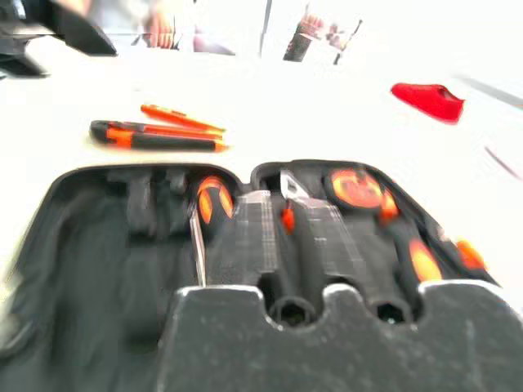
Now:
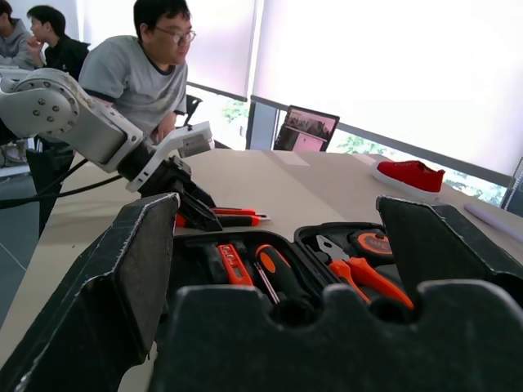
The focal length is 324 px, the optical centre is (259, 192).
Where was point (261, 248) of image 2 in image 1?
[203, 189]
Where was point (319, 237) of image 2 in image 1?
[284, 177]
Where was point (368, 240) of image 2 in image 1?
[345, 185]
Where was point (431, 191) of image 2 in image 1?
[448, 123]
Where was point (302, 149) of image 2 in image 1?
[312, 59]
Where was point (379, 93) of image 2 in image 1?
out of view
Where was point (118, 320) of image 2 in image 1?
on the gripper
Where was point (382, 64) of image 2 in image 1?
out of view
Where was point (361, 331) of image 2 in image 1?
on the gripper
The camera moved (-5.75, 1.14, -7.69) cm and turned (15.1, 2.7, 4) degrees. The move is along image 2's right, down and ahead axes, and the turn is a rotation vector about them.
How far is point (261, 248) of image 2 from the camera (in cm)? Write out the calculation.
Match in image 1: (203, 189)
Lens distortion: small
Corrected for the turn = (203, 189) rotated by (-15.1, -2.7, -4) degrees = (188, 281)
Parallax in x = 188 - 261 = -73 px
Pixels from centre = 188 - 259 = -71 px
Depth = (focal length · move right - pixels from centre · move ahead) / parallax = (324 · (-5.75) - (-71) · (-7.69)) / (-73) = (-1863 - 545.99) / (-73) = -2408.99 / (-73) = 33.0 cm
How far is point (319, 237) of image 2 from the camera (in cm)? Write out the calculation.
Match in image 1: (284, 177)
Lens distortion: small
Corrected for the turn = (284, 177) rotated by (-15.1, -2.7, -4) degrees = (271, 262)
Parallax in x = 271 - 319 = -48 px
Pixels from centre = 271 - 259 = 12 px
Depth = (focal length · move right - pixels from centre · move ahead) / parallax = (324 · (-5.75) - 12 · (-7.69)) / (-48) = (-1863 - (-92.28)) / (-48) = -1770.72 / (-48) = 36.9 cm
